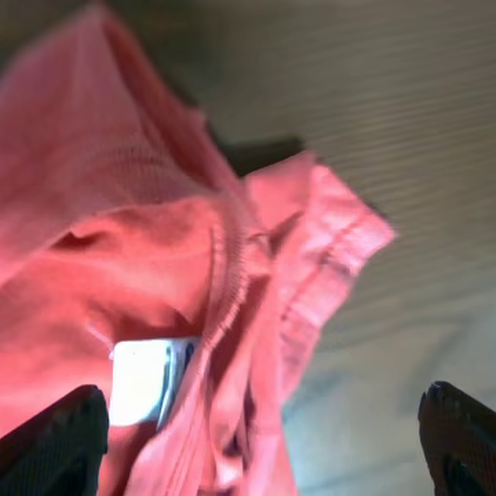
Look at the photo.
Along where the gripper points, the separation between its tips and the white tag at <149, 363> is 3.2 in.
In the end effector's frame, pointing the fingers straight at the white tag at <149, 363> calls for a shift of 2.0 in to the left and 2.3 in down.
